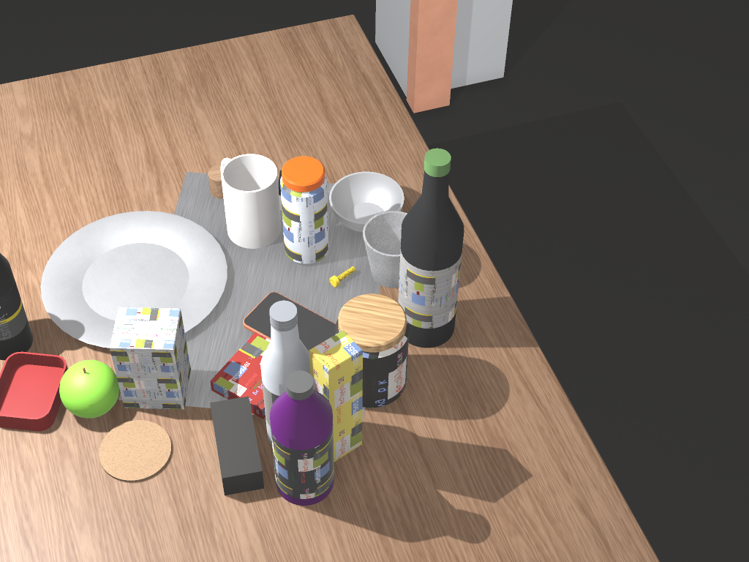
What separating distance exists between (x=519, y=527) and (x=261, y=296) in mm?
476

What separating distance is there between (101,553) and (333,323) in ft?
1.377

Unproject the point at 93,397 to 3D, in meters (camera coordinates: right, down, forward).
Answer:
(-0.338, 0.140, 1.427)

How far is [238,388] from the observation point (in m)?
1.478

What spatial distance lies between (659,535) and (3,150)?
145.0 cm

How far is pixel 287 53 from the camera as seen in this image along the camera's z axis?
1.956 metres

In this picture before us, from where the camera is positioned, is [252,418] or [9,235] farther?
[9,235]

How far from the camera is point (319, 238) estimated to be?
5.285 ft

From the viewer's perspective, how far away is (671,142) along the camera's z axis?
3.149m

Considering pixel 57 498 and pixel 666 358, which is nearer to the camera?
pixel 57 498

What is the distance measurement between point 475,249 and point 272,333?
0.455 m

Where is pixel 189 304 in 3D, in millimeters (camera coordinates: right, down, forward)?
(-246, 31, 1582)

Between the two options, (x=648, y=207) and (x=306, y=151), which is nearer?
(x=306, y=151)

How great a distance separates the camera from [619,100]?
3260 millimetres

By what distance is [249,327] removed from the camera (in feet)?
5.120

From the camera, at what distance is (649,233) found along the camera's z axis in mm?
2925

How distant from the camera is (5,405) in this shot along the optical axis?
4.850ft

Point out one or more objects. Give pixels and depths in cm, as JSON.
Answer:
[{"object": "jar", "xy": [379, 345], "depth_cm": 139.4}, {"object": "bottle", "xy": [302, 441], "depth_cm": 129.3}]
